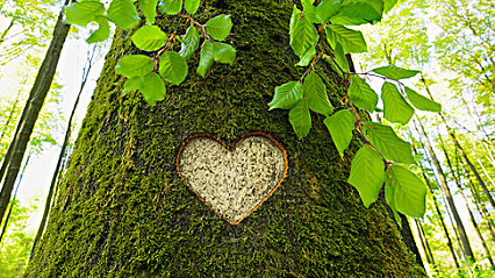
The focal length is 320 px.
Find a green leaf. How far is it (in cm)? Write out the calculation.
Location: (367, 175)
Opposite edges: (366, 145), (367, 207)
Span in the image = √((367 - 366)² + (207 - 145)²) = 62 px
Real span ≈ 7.7 cm
Distance = focal length · real span / span in the image = 320 · 7.7 / 62 = 39.7 cm
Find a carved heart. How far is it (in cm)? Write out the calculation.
Location: (232, 172)
Opposite edges: (178, 170), (285, 175)
Span in the image = √((285 - 178)² + (175 - 170)²) = 107 px
Real span ≈ 16.0 cm
Distance = focal length · real span / span in the image = 320 · 16.0 / 107 = 47.9 cm
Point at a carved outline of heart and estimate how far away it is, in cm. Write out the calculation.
Location: (230, 150)
Opposite edges: (176, 165), (287, 170)
Span in the image = √((287 - 176)² + (170 - 165)²) = 111 px
Real span ≈ 17.4 cm
Distance = focal length · real span / span in the image = 320 · 17.4 / 111 = 50.2 cm
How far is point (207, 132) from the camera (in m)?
0.500
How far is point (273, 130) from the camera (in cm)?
50.8
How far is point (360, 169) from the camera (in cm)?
40.0
